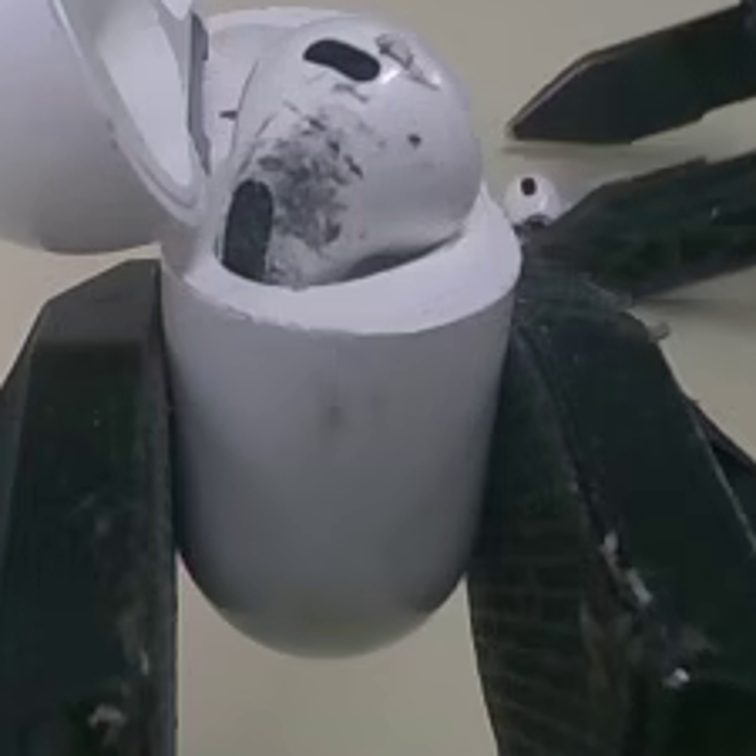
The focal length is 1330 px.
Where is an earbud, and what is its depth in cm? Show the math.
Pixel: (354, 142)
Endpoints: (341, 279), (375, 23)
Apparent size = √((375 − 341)² + (279 − 23)²) = 258 px
Actual size ≈ 1.5 cm
Depth = focal length × actual size / apparent size = 1330 × 1.5 / 258 = 7.7 cm
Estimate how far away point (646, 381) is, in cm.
7.3
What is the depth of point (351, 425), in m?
0.07
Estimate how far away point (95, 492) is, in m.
0.07
